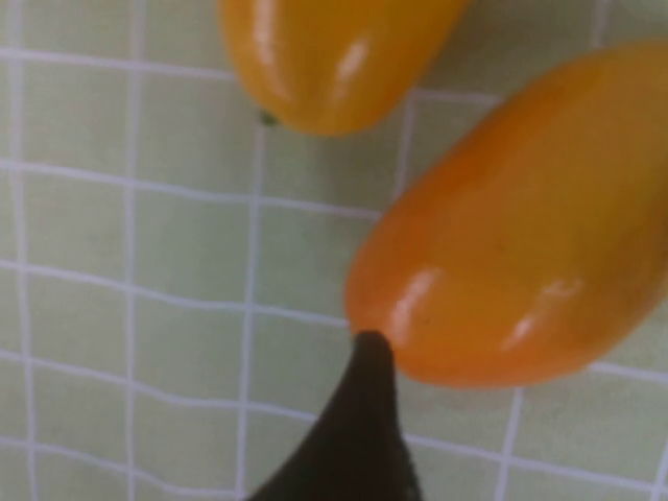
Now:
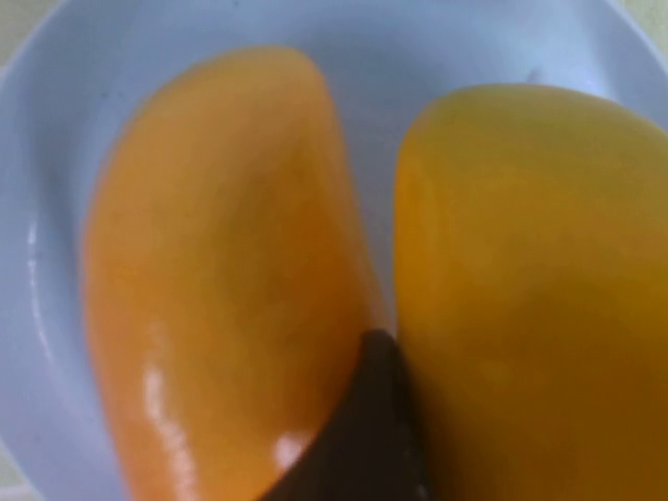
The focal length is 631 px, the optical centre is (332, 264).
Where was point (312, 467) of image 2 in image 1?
on the gripper
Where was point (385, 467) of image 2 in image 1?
on the gripper
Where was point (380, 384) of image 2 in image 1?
on the gripper
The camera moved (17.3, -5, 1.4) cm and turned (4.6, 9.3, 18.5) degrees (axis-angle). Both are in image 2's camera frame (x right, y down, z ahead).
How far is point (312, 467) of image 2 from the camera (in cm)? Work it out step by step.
Match in image 1: it moves with the camera, so can't triangulate
Estimated depth: about 6.9 cm
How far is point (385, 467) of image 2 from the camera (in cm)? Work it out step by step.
Match in image 1: it moves with the camera, so can't triangulate
Estimated depth: about 6.8 cm
